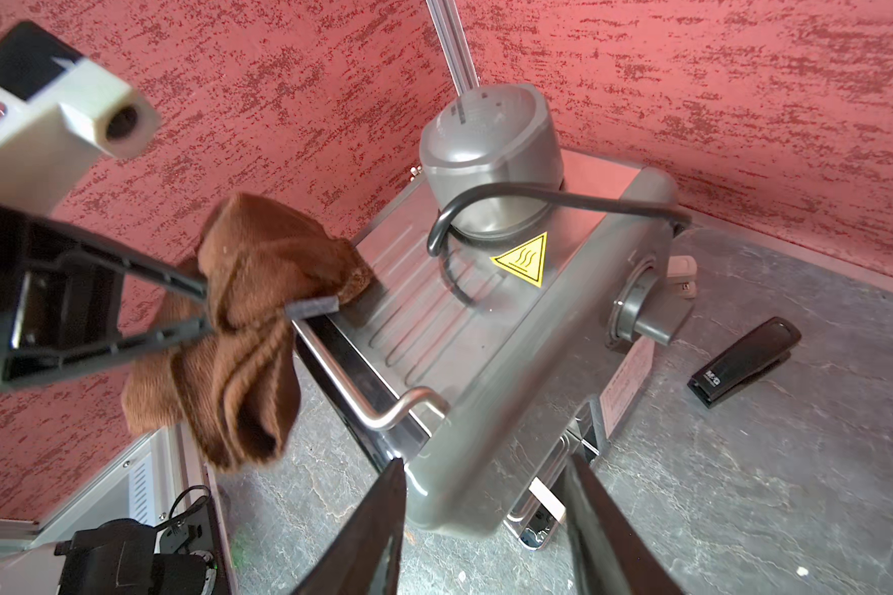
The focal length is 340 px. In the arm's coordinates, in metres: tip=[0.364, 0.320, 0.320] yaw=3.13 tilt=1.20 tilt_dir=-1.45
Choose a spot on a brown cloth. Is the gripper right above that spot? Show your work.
Brown cloth: at (246, 366)
Going straight down, the gripper lands at: (584, 566)
Gap right in the picture ≈ -0.121 m
Gap up in the picture ≈ 0.055 m
Picture right, in the arm's axes = (cos(yaw), sin(yaw)) = (cos(3.13), sin(3.13)) = (-1.000, 0.012)
Picture up, in the arm's axes = (-sin(yaw), cos(yaw)) = (-0.012, -1.000)
Move = gap right * picture right + gap up * picture up = -0.121 * (-1.000, 0.012) + 0.055 * (-0.012, -1.000) = (0.120, -0.056) m
Goal = tip + move = (0.364, 0.320) + (0.120, -0.056) = (0.484, 0.264) m
Length of the move = sqrt(0.120^2 + (-0.056)^2) = 0.132 m
Lined up (within 0.02 m)? 0.132 >= 0.02, so no
